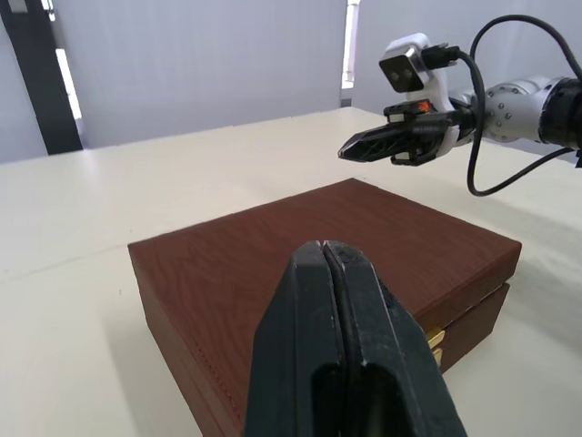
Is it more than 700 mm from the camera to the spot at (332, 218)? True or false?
false
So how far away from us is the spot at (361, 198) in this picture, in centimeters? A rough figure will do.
31 cm
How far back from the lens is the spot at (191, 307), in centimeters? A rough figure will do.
20 cm
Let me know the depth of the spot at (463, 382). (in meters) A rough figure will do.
0.24 m
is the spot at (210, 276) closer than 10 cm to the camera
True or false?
false
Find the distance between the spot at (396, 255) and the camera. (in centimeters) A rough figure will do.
23 cm
